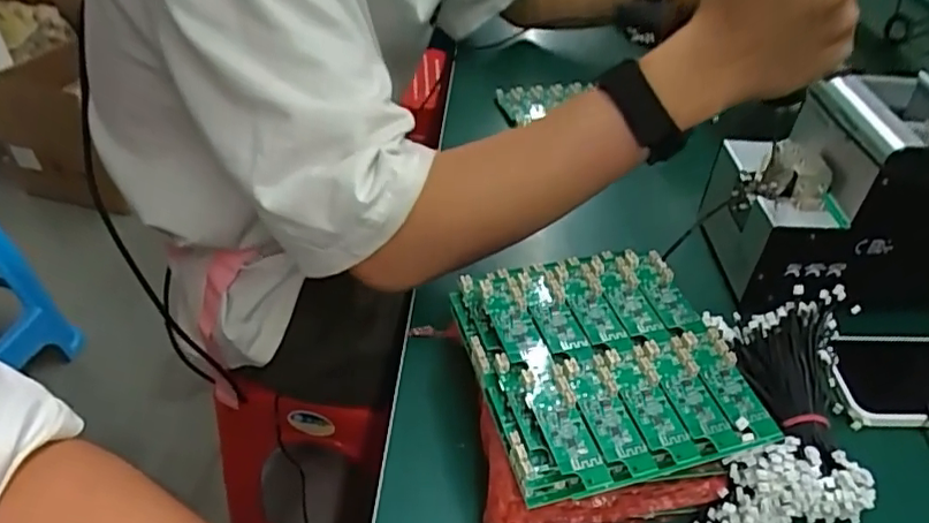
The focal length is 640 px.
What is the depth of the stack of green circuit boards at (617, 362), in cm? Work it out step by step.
Endpoints: (570, 257), (659, 480)
Real size ≈ 13.4 cm
Size in the image = √((659 - 570)² + (480 - 257)²) = 240 px
Distance = focal length · real size / size in the image = 640 · 13.4 / 240 = 35.7 cm
